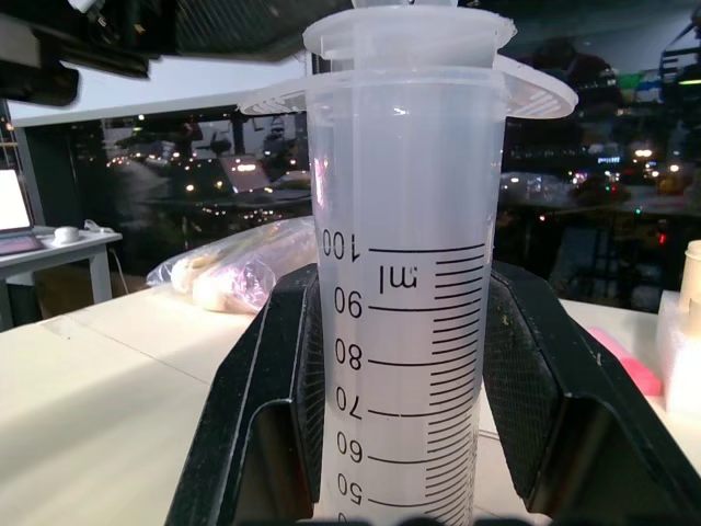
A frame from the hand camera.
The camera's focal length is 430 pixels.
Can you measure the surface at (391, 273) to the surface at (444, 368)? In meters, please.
About 0.020 m.

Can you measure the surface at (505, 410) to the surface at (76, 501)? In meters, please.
About 0.326 m.

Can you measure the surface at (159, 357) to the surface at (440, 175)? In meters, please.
About 0.473 m.

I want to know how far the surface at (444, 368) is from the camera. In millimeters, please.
About 76 mm.

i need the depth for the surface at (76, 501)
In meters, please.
About 0.286 m.

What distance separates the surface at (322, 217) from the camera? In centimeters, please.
About 8.0 cm.

